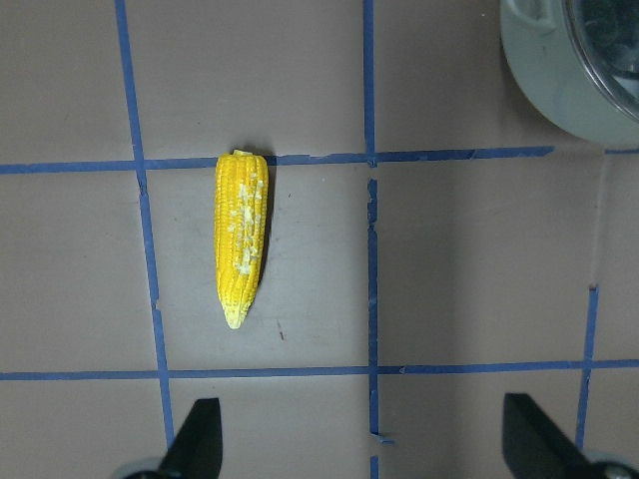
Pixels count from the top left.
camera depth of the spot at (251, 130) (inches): 18
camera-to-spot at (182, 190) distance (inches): 19
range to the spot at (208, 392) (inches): 21
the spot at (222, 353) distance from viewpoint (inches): 20
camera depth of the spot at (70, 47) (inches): 18
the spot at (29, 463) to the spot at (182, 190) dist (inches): 15
